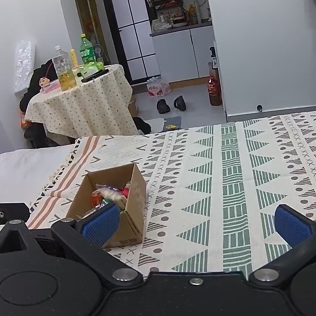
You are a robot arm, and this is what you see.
[request] How far into the scene is the surface at (158,55), counting from the camera, in centimeters?
[reply] 291
[request] Taking 5cm as the threshold, is the surface at (87,244) beyond it from the camera? Answer yes or no.
[reply] Yes.
[request] How far does the surface at (64,74) lie from the point of view of this shot, in centimeters?
[reply] 109
[request] Distance from the surface at (87,244) to the surface at (158,55), in centimeters?
[reply] 314
[request] The surface at (106,77): more than 200cm from the lens or not? Answer yes or no.
[reply] No.
